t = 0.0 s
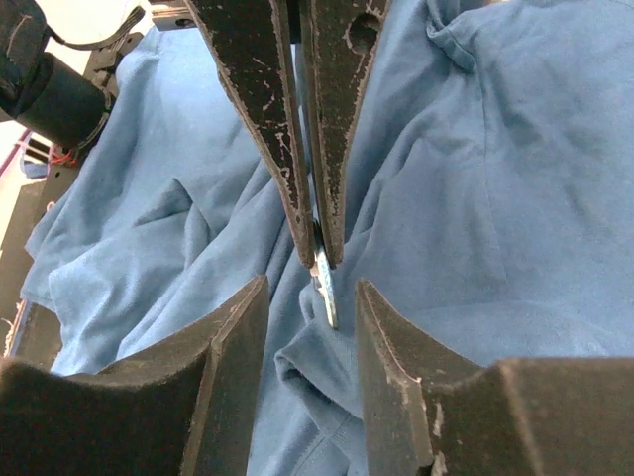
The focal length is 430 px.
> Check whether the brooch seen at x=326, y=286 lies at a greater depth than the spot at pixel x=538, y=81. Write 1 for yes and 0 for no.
0
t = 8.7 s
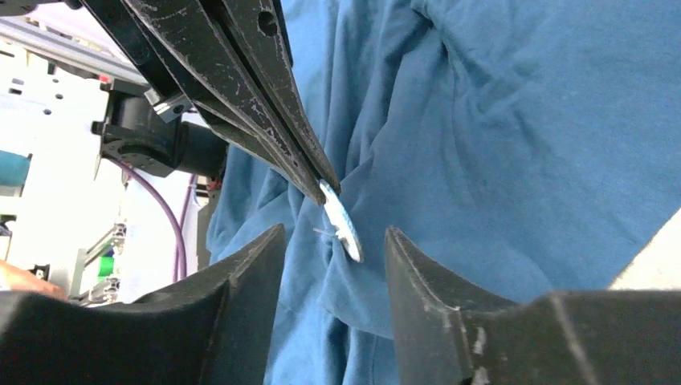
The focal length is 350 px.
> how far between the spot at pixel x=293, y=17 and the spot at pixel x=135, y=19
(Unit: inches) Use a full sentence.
The actual distance between the spot at pixel x=293, y=17 and the spot at pixel x=135, y=19 is close to 12.6 inches.
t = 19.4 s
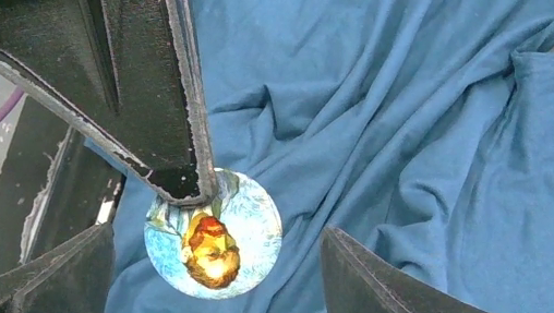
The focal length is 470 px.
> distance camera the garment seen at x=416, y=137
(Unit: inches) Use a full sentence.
The camera is separated from the garment seen at x=416, y=137 by 13.8 inches.
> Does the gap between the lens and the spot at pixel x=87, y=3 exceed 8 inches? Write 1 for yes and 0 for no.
0
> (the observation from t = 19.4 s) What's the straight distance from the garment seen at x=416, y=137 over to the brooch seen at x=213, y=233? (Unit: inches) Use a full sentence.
The brooch seen at x=213, y=233 lies at a distance from the garment seen at x=416, y=137 of about 9.5 inches.
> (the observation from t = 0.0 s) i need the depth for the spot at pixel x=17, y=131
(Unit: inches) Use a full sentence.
In camera coordinates, the spot at pixel x=17, y=131 has a depth of 17.8 inches.
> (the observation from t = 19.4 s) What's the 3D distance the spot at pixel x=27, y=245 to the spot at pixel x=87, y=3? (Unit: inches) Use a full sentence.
The estimated distance from the spot at pixel x=87, y=3 to the spot at pixel x=27, y=245 is 13.2 inches.
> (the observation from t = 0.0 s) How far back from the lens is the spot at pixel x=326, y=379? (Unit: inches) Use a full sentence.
The spot at pixel x=326, y=379 lies at roughly 5.9 inches from the camera.
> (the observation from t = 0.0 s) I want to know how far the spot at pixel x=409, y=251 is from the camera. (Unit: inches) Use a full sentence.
The z-distance from the camera to the spot at pixel x=409, y=251 is 9.1 inches.
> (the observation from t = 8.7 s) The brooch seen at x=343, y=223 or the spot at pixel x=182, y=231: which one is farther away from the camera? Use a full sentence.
Of the brooch seen at x=343, y=223 and the spot at pixel x=182, y=231, the one farther from the camera is the spot at pixel x=182, y=231.
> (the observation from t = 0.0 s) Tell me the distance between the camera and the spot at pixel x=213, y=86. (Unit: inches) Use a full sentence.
The spot at pixel x=213, y=86 sits 13.8 inches from the camera.
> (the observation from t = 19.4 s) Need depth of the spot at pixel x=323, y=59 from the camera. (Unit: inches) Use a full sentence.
The spot at pixel x=323, y=59 is at a depth of 15.6 inches.
